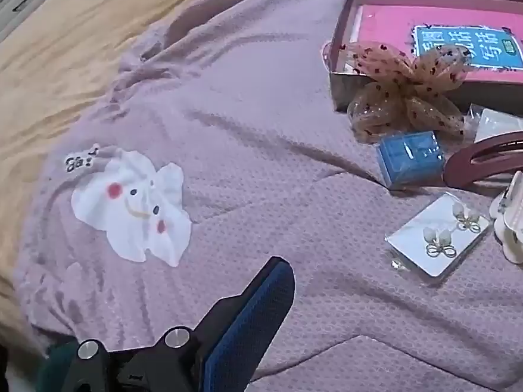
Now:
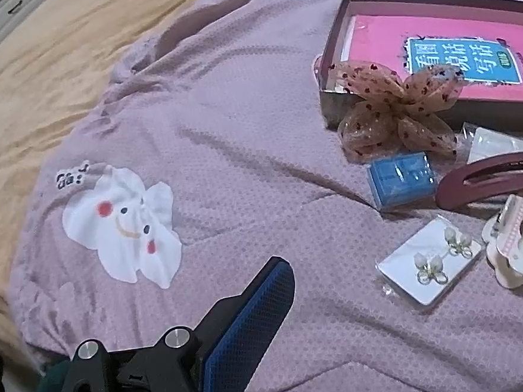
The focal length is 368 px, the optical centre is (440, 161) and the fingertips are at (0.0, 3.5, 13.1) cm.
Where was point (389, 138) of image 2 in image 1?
[397, 118]
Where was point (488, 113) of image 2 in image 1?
[494, 95]
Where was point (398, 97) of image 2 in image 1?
[407, 77]
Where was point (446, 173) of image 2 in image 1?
[453, 153]
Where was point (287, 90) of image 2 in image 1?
[297, 75]
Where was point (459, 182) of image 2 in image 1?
[466, 161]
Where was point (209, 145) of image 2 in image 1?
[219, 126]
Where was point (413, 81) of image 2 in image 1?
[422, 61]
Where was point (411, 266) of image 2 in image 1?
[420, 239]
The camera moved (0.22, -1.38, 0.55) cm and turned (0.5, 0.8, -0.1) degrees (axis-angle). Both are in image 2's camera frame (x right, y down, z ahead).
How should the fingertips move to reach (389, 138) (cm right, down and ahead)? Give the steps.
Same point in image 1: (397, 118)
Lens distortion: small
Corrected for the turn = (397, 118) rotated by (-0.5, -0.8, 0.1) degrees = (392, 121)
Shift in y = 121 − 138 = -17 px
Pixels from centre = 121 − 161 = -40 px
Depth = (focal length × move down − pixels from centre × move ahead) / shift = (368 × (-1.38) − (-40) × 0.55) / (-17) = (-507.84 − (-22)) / (-17) = -485.84 / (-17) = 28.6 cm
Right of the camera = (x − centre x) × depth / focal length = (389 − 440) × 28.6 / 368 = -4.0 cm
Down from the camera = (y − centre y) × depth / focal length = (138 − 161) × 28.6 / 368 = -1.8 cm
Offset = (right, down, depth) − fingertips = (-4.0, -1.8, 28.6) − (0.0, 3.5, 13.1) = (-4.0, -5.3, 15.5) cm
Would closing now pinch that exact spot? no
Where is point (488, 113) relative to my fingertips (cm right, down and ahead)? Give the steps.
Same point in image 1: (494, 95)
Lens distortion: too large to triangulate
Estimated depth ≈ 31.2 cm
Right of the camera = (x − centre x) × depth / focal length = (488 − 440) × 31.2 / 368 = 4.1 cm
Down from the camera = (y − centre y) × depth / focal length = (113 − 161) × 31.2 / 368 = -4.1 cm
Offset = (right, down, depth) − fingertips = (4.1, -4.1, 31.2) − (0.0, 3.5, 13.1) = (4.1, -7.6, 18.1) cm
Would closing now pinch that exact spot? no
